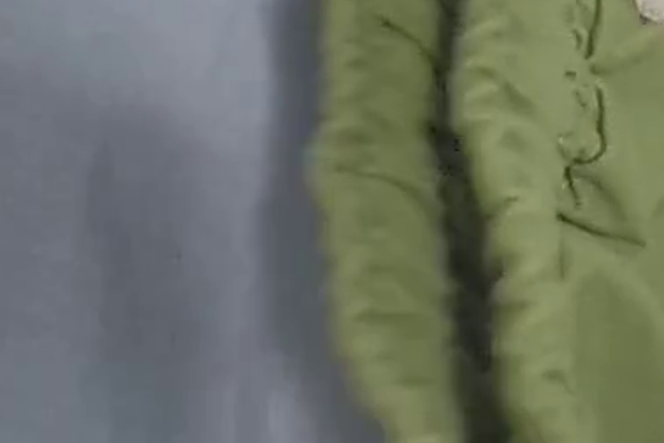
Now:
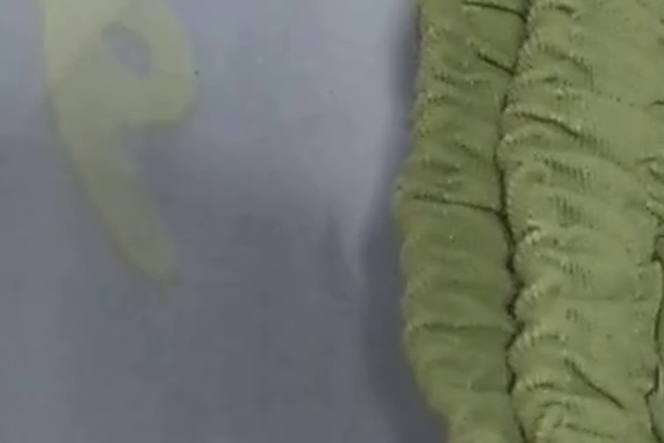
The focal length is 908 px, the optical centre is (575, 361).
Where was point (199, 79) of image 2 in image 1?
out of view
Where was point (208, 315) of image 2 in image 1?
out of view
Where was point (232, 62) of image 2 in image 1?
out of view
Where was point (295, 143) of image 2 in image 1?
[76, 61]
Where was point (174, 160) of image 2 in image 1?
out of view
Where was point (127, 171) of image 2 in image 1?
out of view
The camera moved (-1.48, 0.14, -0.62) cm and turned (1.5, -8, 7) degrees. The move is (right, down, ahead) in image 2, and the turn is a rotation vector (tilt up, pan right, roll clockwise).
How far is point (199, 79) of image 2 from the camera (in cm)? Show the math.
In image 1: out of view, so can't triangulate
Estimated depth ≈ 11.3 cm
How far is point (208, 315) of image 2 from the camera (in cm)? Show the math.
In image 1: out of view, so can't triangulate
Estimated depth ≈ 11.1 cm
